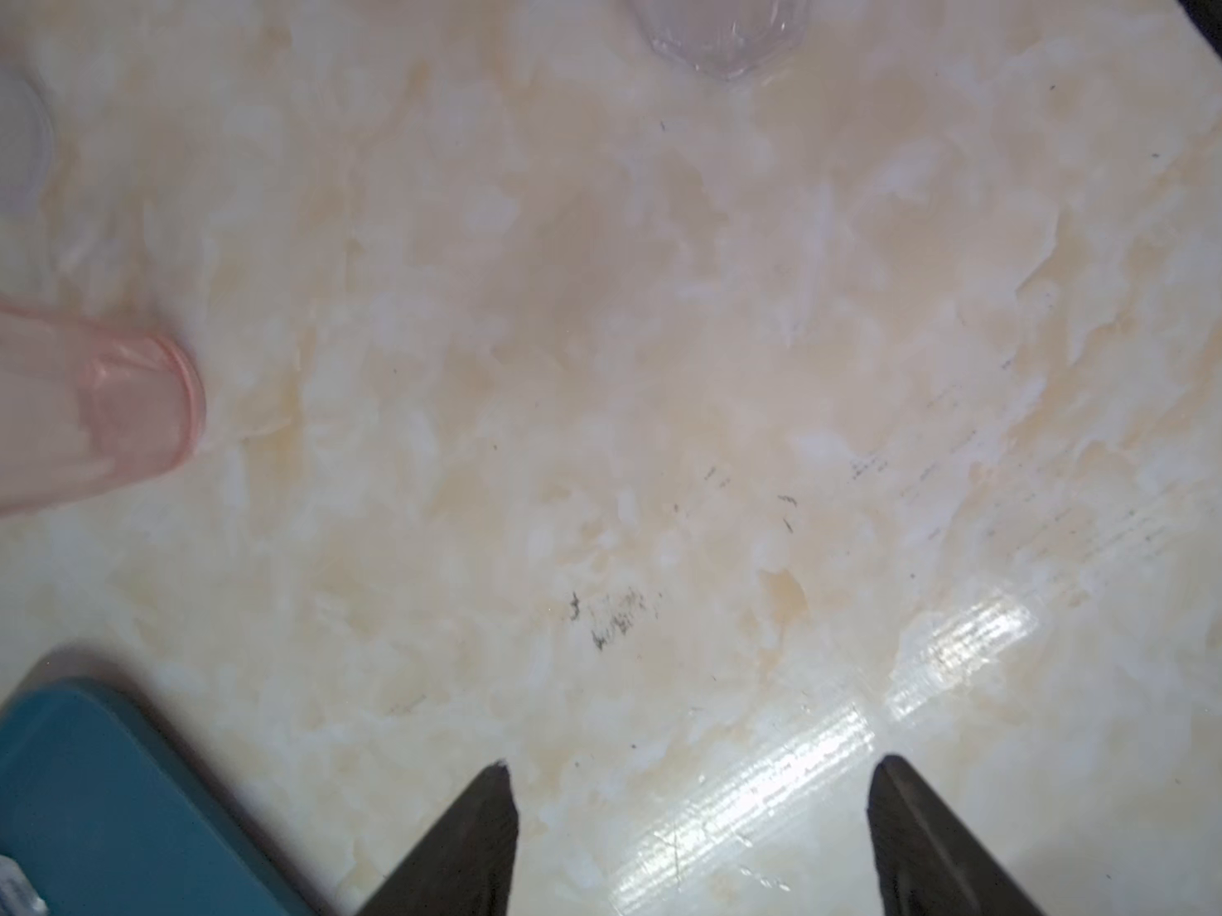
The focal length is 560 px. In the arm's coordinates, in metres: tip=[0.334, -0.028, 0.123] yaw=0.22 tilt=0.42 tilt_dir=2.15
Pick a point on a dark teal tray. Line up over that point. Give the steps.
Dark teal tray: pixel (176, 913)
Going straight down, the gripper lands at: (733, 593)
Offset right in the image ~ -0.243 m
Offset up in the image ~ -0.141 m
Image right, in the arm's axes = (cos(yaw), sin(yaw)) = (cos(0.22), sin(0.22)) = (0.976, 0.218)
Image up, in the arm's axes = (-sin(yaw), cos(yaw)) = (-0.218, 0.976)
Move = offset right * image right + offset up * image up = -0.243 * (0.976, 0.218) + (-0.141) * (-0.218, 0.976) = (-0.206, -0.191) m
Target = tip + move = (0.334, -0.028) + (-0.206, -0.191) = (0.128, -0.219) m
Length of the move = sqrt((-0.206)**2 + (-0.191)**2) = 0.281 m
Lined up before moving (within 0.02 m)? 0.281 >= 0.02, so no
